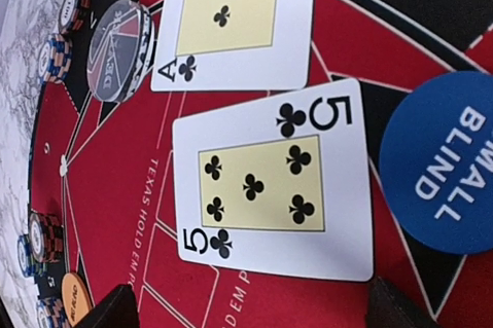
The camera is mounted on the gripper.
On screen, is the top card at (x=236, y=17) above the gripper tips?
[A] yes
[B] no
A
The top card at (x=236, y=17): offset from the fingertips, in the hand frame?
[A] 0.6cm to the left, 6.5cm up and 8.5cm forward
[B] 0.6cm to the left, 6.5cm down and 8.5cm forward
A
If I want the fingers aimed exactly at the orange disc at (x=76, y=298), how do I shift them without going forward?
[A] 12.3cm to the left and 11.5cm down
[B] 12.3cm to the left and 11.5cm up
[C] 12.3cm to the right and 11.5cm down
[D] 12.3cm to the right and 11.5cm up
A
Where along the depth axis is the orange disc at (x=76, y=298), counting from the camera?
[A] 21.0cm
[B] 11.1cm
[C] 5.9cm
A
